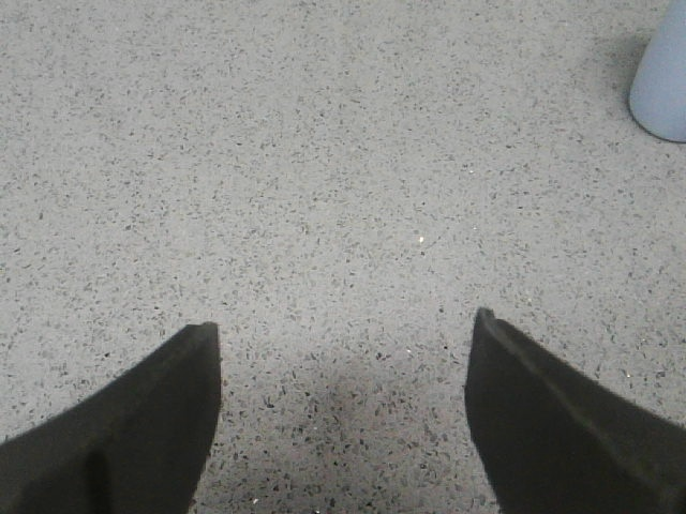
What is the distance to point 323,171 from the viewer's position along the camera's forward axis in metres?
0.309

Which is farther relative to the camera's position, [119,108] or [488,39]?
[488,39]

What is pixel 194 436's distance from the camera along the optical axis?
100 millimetres

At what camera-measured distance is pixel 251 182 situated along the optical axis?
30.4 cm

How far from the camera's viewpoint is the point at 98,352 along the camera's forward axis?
0.255 m

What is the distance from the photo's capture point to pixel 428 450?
23.9 cm

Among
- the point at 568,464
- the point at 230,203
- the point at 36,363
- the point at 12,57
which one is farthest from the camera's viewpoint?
the point at 12,57

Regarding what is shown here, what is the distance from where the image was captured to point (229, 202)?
0.297m

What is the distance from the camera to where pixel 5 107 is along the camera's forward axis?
12.79 inches

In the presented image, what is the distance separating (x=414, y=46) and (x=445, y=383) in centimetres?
22.7

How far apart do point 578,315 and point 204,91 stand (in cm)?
25.6

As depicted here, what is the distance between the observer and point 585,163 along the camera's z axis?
0.319 meters

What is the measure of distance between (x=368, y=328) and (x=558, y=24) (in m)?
0.266

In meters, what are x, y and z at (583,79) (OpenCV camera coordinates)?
(0.159, -0.102, 0.351)

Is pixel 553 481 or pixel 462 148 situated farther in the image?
pixel 462 148

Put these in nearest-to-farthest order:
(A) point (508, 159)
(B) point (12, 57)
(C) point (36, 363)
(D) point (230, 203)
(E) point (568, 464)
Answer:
(E) point (568, 464)
(C) point (36, 363)
(D) point (230, 203)
(A) point (508, 159)
(B) point (12, 57)

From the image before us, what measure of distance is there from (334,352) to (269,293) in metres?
0.046

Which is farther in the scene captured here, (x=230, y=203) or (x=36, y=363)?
(x=230, y=203)

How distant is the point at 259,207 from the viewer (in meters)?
0.297

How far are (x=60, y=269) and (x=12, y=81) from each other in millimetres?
143

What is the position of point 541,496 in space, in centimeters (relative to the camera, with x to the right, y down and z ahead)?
(3.1, 4.2, 8.4)

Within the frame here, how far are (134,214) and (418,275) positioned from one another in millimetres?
159

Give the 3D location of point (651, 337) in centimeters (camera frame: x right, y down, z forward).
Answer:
(15.5, 5.3, 26.7)
